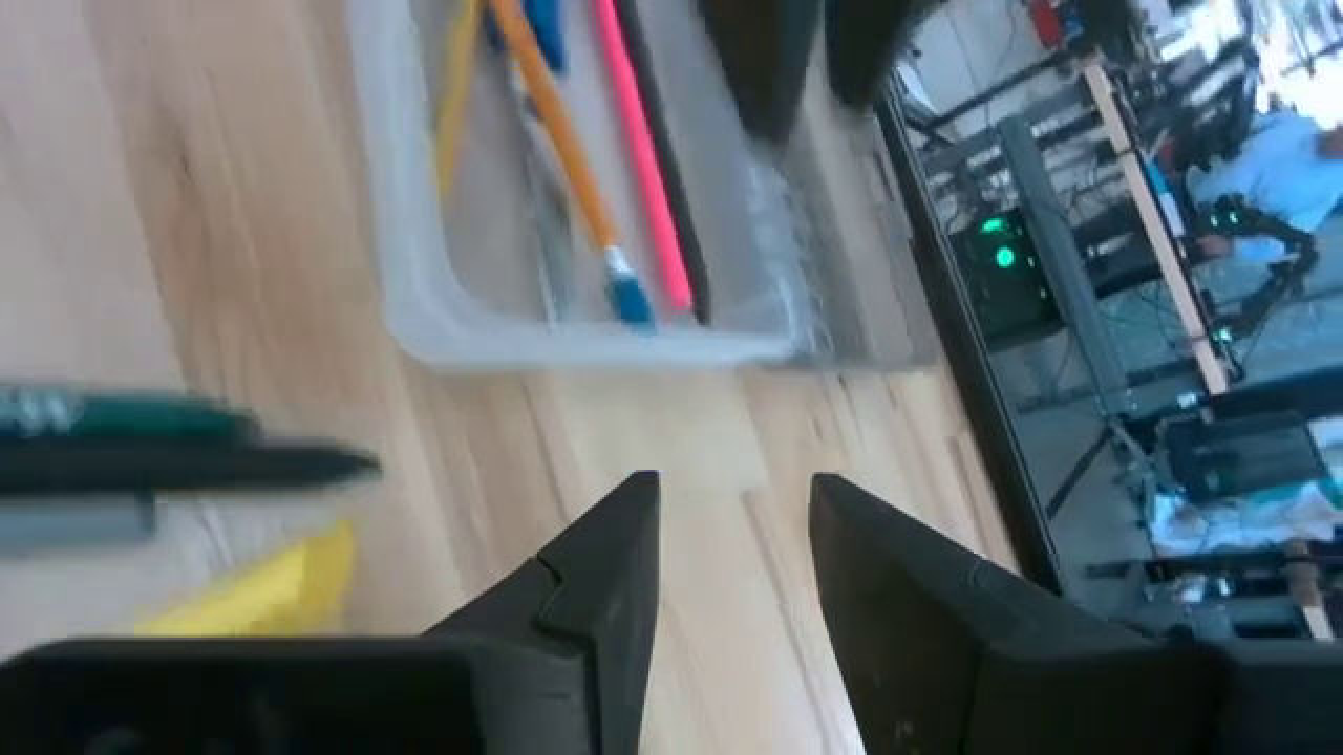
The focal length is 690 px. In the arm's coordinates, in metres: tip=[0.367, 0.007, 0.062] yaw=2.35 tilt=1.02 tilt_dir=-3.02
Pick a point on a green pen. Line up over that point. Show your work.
Green pen: pixel (45, 412)
Spot straight below the gripper: (475, 549)
Error right in the image ≈ -0.083 m
Error up in the image ≈ 0.012 m
Image right, in the arm's axes = (cos(yaw), sin(yaw)) = (cos(2.35), sin(2.35)) = (-0.703, 0.711)
Image up, in the arm's axes = (-sin(yaw), cos(yaw)) = (-0.711, -0.703)
Move = error right * image right + error up * image up = -0.083 * (-0.703, 0.711) + 0.012 * (-0.711, -0.703) = (0.050, -0.067) m
Target = tip + move = (0.367, 0.007) + (0.050, -0.067) = (0.417, -0.060) m
Length of the move = sqrt(0.050^2 + (-0.067)^2) = 0.084 m
Lined up before moving (within 0.02 m)? 0.084 >= 0.02, so no
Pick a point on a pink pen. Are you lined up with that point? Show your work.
Pink pen: pixel (651, 200)
Spot straight below the gripper: (475, 549)
Error right in the image ≈ 0.049 m
Error up in the image ≈ 0.122 m
Image right, in the arm's axes = (cos(yaw), sin(yaw)) = (cos(2.35), sin(2.35)) = (-0.703, 0.711)
Image up, in the arm's axes = (-sin(yaw), cos(yaw)) = (-0.711, -0.703)
Move = error right * image right + error up * image up = 0.049 * (-0.703, 0.711) + 0.122 * (-0.711, -0.703) = (-0.121, -0.051) m
Target = tip + move = (0.367, 0.007) + (-0.121, -0.051) = (0.246, -0.044) m
Length of the move = sqrt((-0.121)^2 + (-0.051)^2) = 0.131 m
Lined up (within 0.02 m)? 0.131 >= 0.02, so no
